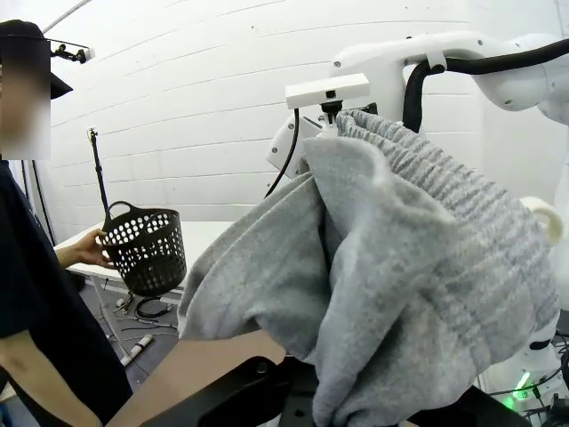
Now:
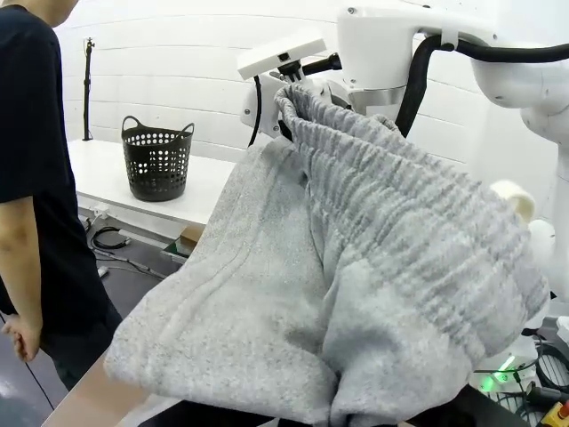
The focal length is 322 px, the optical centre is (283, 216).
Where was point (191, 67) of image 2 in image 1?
[193, 136]
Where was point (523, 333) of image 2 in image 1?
[532, 346]
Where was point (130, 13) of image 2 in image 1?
[127, 95]
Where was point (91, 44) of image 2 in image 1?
[94, 134]
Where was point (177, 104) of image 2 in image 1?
[188, 173]
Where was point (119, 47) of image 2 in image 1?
[125, 129]
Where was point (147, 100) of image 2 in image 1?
[160, 174]
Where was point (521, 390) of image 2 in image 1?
[542, 405]
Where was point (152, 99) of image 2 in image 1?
[165, 172]
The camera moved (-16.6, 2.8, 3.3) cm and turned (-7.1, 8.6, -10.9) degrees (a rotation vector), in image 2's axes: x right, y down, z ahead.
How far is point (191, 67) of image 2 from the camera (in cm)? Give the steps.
Match in image 1: (193, 136)
Lens distortion: too large to triangulate
Depth ≈ 167.5 cm
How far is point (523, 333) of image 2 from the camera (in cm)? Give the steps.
Match in image 1: (532, 346)
Lens distortion: too large to triangulate
Depth ≈ 57.7 cm
